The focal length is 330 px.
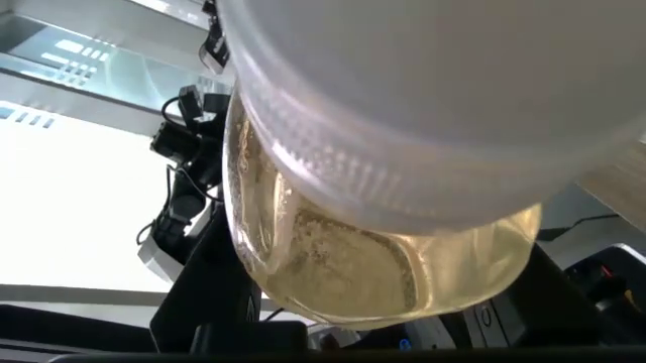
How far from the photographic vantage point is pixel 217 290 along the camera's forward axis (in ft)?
0.255

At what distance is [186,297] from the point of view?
7.6 centimetres

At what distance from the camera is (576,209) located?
0.942 metres

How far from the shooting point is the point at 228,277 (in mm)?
81

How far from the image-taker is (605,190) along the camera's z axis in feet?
1.069

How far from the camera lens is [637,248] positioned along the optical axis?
79.8 centimetres
